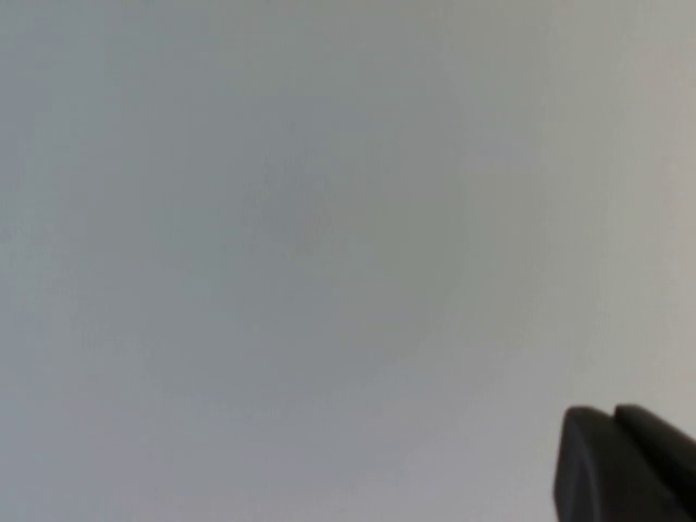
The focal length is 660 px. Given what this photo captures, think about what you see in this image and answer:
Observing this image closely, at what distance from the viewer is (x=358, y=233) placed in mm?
328

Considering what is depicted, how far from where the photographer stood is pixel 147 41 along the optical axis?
30.8cm

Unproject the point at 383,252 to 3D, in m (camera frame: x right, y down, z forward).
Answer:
(0.019, -0.011, 0.331)

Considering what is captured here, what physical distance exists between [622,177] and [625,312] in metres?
0.069

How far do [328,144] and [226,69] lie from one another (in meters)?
0.059

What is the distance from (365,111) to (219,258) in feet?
0.334

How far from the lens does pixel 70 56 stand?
1.014 feet

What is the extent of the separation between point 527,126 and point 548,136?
1.1 cm

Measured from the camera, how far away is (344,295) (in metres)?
0.334

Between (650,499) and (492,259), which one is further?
(492,259)

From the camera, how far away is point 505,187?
328mm

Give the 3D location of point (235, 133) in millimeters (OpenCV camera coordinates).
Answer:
(-53, -68, 318)

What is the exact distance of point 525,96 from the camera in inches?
12.60

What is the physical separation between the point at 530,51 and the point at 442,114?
0.050 meters

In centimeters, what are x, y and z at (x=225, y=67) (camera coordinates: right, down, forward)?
(-5.7, -9.8, 31.2)

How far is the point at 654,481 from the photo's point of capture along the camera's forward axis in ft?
0.287

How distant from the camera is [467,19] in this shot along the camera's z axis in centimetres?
31.1

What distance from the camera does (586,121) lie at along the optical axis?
1.062 ft

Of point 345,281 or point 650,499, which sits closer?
point 650,499

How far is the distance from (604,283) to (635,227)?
3.2cm

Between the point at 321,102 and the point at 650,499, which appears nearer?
the point at 650,499
